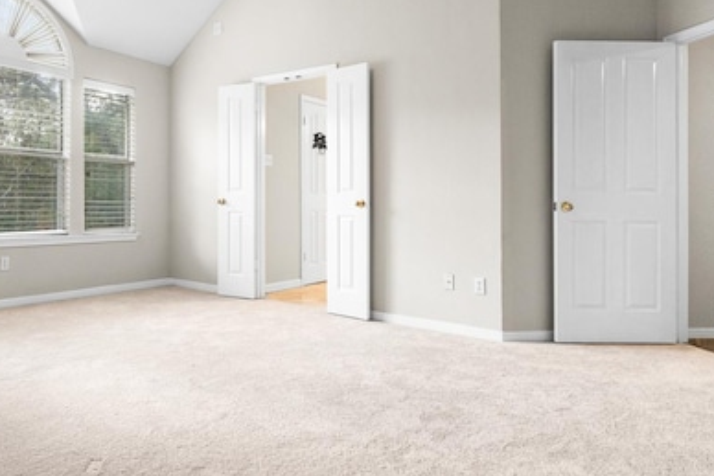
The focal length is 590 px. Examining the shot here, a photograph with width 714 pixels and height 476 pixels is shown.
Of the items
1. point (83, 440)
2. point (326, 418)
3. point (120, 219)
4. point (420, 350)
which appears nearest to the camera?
point (83, 440)

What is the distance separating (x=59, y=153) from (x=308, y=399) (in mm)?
4100

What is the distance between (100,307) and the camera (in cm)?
521

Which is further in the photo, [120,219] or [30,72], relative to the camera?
[120,219]

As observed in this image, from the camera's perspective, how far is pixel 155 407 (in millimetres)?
2762

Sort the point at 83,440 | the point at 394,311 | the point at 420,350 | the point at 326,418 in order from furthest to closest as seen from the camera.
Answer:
the point at 394,311
the point at 420,350
the point at 326,418
the point at 83,440

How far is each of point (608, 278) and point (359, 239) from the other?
1.83 m

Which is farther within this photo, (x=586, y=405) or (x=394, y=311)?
(x=394, y=311)

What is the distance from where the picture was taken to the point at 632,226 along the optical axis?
4462 mm

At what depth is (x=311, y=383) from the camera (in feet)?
10.7

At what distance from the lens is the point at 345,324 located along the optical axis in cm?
486

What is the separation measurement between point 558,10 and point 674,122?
1.11 m

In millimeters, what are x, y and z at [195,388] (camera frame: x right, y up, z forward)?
(-859, -798, 3071)

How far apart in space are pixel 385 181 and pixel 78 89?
3324 millimetres

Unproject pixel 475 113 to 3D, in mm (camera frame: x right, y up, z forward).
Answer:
(853, 933, 4498)

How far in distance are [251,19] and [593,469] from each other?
4960 millimetres

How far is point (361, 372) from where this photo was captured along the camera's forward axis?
11.6 ft

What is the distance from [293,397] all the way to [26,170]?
12.9 ft

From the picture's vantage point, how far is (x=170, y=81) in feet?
21.6

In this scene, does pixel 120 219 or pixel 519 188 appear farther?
pixel 120 219

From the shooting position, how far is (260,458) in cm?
228

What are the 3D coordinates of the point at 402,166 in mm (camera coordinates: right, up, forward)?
(342, 587, 4858)

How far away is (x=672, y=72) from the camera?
438 centimetres
